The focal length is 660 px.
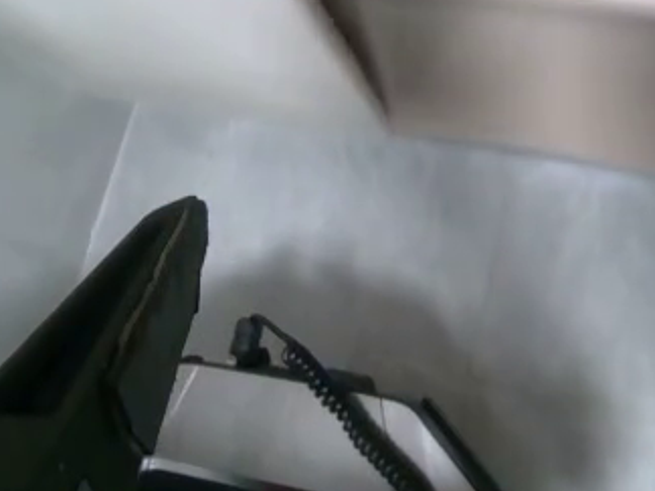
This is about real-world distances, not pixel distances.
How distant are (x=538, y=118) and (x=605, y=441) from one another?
1.156 feet

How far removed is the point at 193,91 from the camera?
711 millimetres

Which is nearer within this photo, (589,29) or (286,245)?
(589,29)

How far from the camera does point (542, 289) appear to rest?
0.733 m

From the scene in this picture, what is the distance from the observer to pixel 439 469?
521 millimetres

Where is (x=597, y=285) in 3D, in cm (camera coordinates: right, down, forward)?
(30.4, 4.5, 71.2)

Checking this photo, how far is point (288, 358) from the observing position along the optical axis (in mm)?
598

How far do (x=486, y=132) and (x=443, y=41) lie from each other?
11.4cm

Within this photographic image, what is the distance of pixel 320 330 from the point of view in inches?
32.35

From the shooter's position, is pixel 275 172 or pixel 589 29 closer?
pixel 589 29

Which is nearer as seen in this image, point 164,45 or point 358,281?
point 164,45

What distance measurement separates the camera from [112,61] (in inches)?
26.84

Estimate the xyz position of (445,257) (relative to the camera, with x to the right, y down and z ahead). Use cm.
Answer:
(14.3, 1.4, 78.0)

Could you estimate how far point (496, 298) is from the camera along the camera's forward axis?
751mm

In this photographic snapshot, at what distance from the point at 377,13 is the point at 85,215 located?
18.98 inches

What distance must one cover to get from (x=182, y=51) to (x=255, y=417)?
12.69 inches

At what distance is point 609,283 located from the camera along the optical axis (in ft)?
2.324

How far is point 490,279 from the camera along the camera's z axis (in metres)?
0.757

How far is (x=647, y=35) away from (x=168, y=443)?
0.581m

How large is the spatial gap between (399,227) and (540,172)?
0.182m

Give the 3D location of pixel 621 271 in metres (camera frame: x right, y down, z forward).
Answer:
(0.329, 0.030, 0.706)
